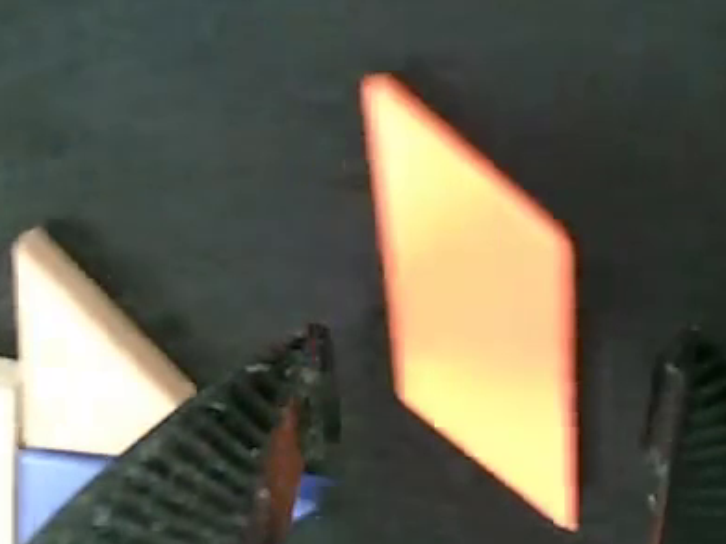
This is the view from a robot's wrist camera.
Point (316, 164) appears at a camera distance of 125 mm.
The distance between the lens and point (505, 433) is 136 mm.
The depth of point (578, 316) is 132 mm.
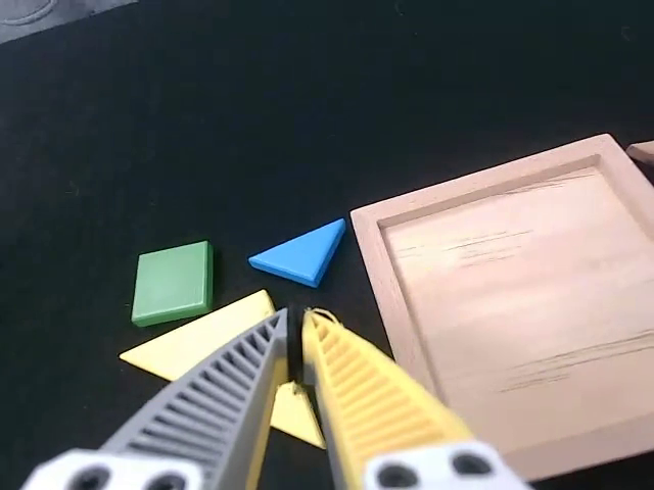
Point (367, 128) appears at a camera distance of 240 mm.
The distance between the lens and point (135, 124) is 279 mm.
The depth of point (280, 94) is 267 mm.
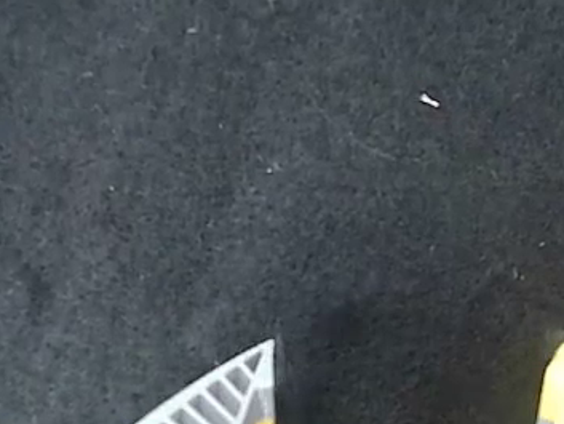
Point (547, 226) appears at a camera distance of 131 mm.
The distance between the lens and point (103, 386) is 135 mm.
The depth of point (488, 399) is 131 mm.
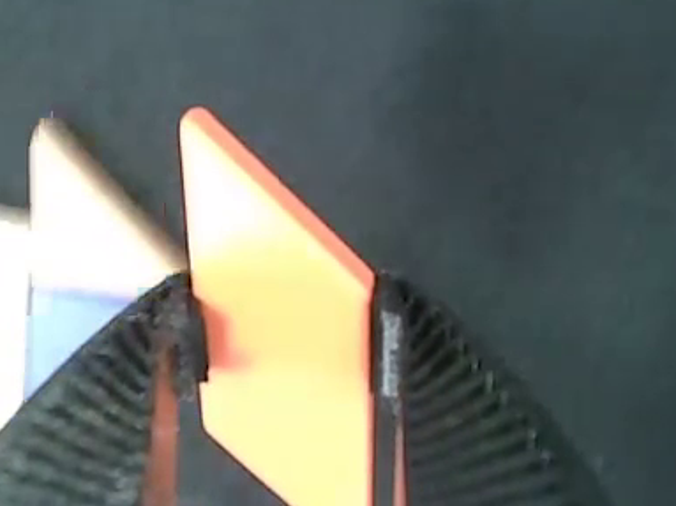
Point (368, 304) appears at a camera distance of 125 mm.
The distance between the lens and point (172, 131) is 171 mm.
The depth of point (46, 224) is 172 mm.
